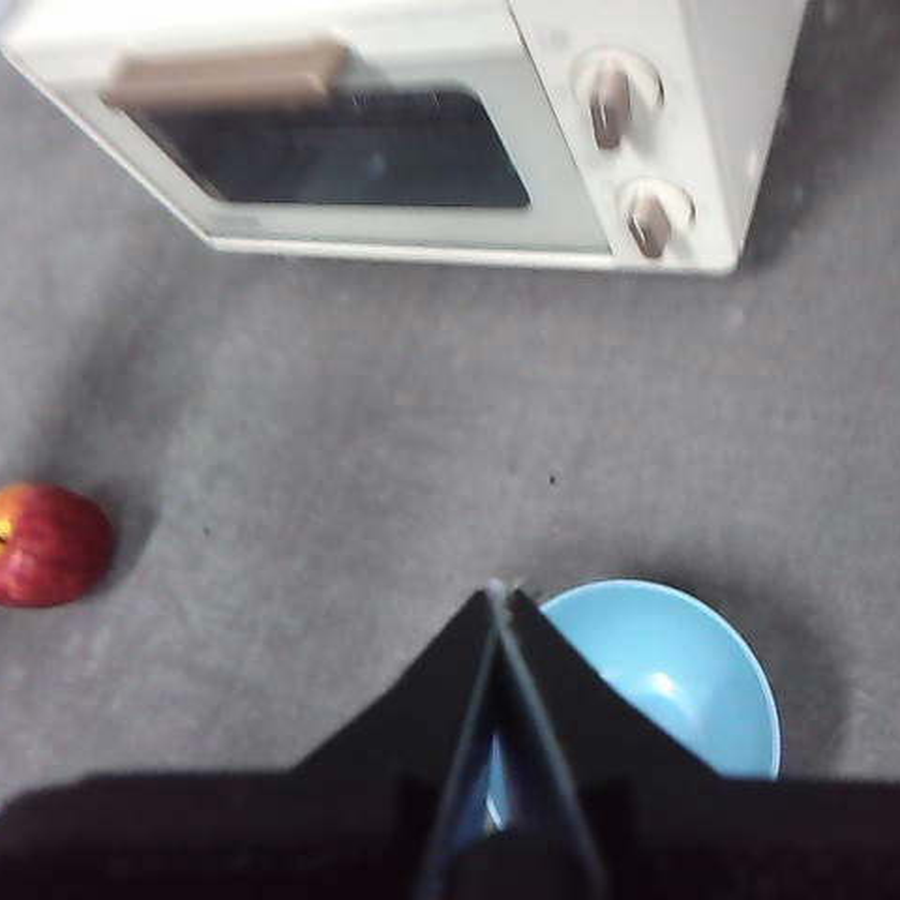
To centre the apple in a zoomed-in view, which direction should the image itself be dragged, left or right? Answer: Right.
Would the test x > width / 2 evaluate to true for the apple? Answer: No.
